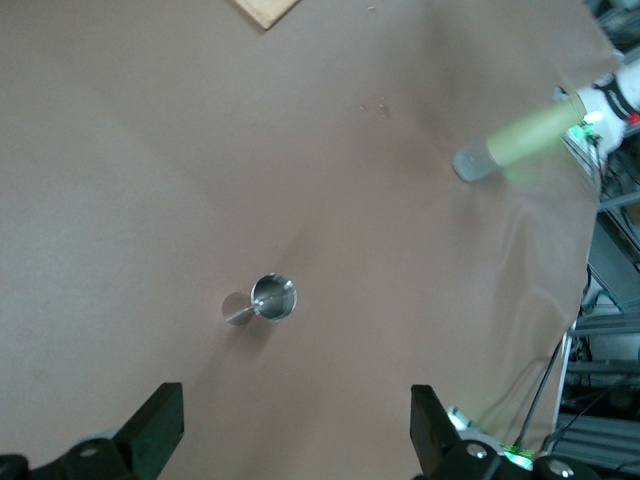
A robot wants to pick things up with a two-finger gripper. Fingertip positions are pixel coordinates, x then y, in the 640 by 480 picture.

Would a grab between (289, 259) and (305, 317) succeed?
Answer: No

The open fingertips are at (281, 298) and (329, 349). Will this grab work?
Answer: No

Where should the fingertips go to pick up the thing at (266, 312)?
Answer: [[256, 269], [277, 329]]

